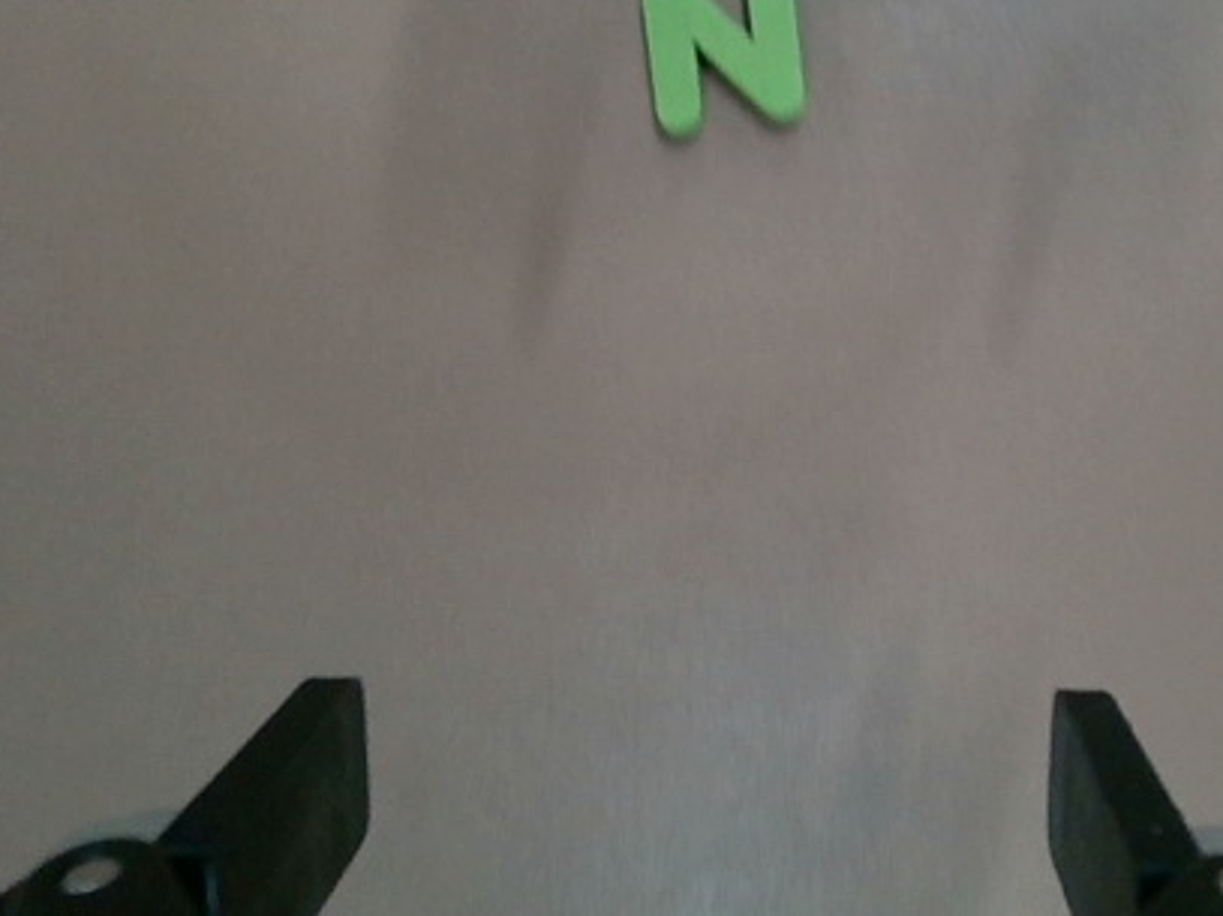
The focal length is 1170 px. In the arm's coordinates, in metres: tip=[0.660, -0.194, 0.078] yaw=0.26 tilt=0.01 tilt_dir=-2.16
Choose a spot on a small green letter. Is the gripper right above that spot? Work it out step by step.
Small green letter: pixel (758, 58)
Spot straight below the gripper: (739, 562)
Error right in the image ≈ 0.007 m
Error up in the image ≈ 0.104 m
Image right, in the arm's axes = (cos(yaw), sin(yaw)) = (cos(0.26), sin(0.26)) = (0.966, 0.257)
Image up, in the arm's axes = (-sin(yaw), cos(yaw)) = (-0.257, 0.966)
Move = error right · image right + error up · image up = 0.007 · (0.966, 0.257) + 0.104 · (-0.257, 0.966) = (-0.020, 0.102) m
Goal = tip + move = (0.660, -0.194) + (-0.020, 0.102) = (0.640, -0.092) m
Distance to move = √((-0.020)² + 0.102²) = 0.104 m
Lined up (within 0.02 m)? 0.104 ≥ 0.02, so no
